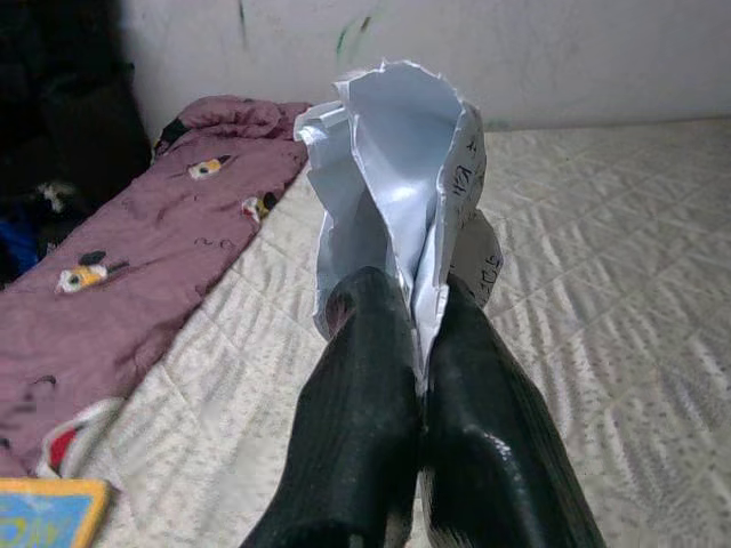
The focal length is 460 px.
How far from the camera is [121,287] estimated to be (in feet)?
2.627

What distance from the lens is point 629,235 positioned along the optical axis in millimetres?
811

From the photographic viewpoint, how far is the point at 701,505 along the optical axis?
0.431m

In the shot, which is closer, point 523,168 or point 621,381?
point 621,381

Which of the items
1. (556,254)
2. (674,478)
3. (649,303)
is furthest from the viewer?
(556,254)

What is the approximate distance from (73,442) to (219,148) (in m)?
0.907

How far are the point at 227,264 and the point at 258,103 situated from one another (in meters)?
0.659

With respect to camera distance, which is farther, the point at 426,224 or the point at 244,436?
the point at 244,436

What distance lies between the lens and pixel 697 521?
1.377 ft

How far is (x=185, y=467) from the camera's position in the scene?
52.0 centimetres

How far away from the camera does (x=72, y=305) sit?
0.777 meters

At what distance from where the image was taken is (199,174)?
1154mm

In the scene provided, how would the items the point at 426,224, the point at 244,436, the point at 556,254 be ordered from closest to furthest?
the point at 426,224 → the point at 244,436 → the point at 556,254

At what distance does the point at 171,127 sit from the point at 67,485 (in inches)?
43.60

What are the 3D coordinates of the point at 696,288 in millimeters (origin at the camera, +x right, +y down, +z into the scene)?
(488, 27, 684)

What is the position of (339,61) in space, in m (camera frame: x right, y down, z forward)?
(-0.070, -0.576, 1.281)

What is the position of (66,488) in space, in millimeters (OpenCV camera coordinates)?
(-313, 229, 489)

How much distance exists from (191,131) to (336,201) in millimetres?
1386

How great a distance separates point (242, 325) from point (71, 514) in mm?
311

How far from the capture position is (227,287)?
800 mm

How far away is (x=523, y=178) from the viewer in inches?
40.57

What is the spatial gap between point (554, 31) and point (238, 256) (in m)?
0.970

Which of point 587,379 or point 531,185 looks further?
point 531,185
